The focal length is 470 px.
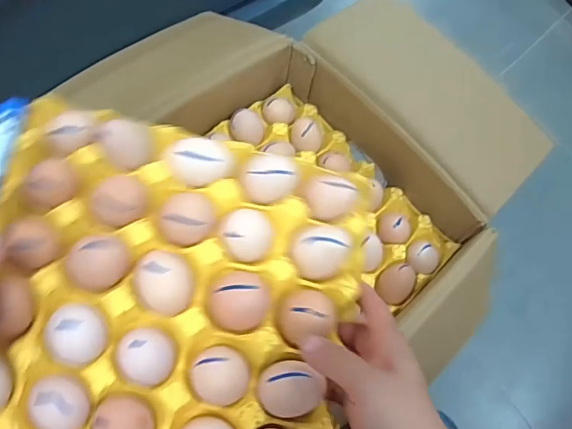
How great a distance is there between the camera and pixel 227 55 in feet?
1.679

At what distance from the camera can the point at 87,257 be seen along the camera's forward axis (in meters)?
0.285

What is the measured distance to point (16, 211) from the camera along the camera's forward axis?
0.293 m

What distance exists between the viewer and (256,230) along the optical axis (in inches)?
13.16

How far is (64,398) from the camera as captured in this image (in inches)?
9.24

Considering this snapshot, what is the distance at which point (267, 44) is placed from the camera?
0.535 m

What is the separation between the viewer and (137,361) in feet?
0.880

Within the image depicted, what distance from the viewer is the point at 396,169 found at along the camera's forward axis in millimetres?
552

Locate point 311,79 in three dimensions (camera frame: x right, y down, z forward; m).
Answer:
(0.035, -0.167, 0.560)

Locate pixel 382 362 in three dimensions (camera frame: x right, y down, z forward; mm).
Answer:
(60, 86, 263)

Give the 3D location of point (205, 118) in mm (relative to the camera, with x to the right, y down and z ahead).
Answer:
(-88, -109, 510)

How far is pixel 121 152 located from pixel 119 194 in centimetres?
4.1

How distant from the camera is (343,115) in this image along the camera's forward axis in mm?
566
